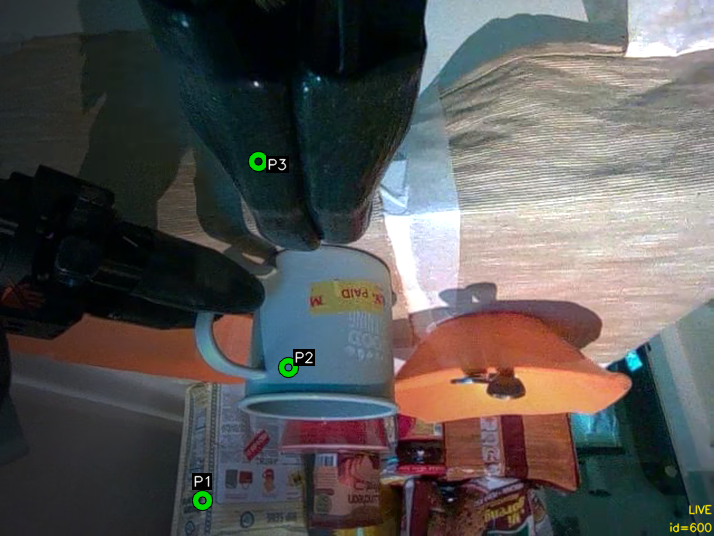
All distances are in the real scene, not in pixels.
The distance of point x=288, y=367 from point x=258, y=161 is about 15.9 cm.
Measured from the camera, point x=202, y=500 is 47.1 cm away.
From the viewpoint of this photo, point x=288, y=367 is 21.1 cm away.
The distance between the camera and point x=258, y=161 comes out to 6.5 cm.
